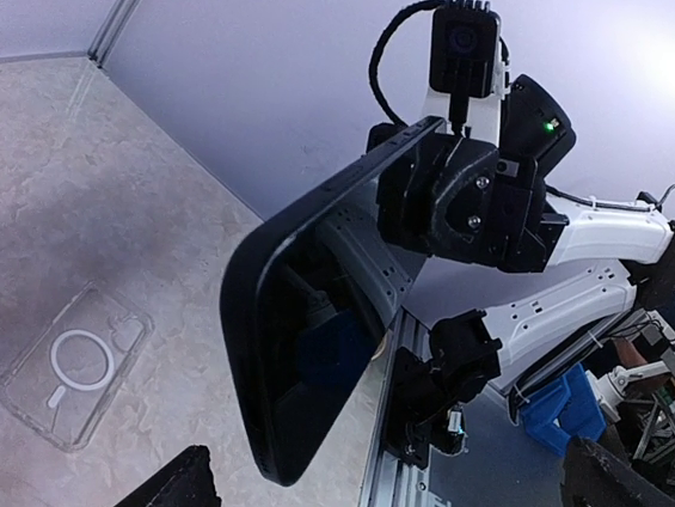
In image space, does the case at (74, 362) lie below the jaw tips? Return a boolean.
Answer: False.
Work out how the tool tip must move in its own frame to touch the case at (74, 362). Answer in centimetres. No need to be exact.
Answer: In the gripper's own frame, the offset from the fingertips to the case at (74, 362) is 24 cm to the left, 10 cm down and 14 cm forward.
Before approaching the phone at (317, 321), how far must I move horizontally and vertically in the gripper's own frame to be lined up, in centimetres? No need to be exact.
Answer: Move the gripper 2 cm to the left and 4 cm up.
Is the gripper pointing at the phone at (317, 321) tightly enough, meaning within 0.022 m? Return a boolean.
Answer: False
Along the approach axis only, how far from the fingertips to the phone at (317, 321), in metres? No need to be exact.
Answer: Roughly 0.01 m.
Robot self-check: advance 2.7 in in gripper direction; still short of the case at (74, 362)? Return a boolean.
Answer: True
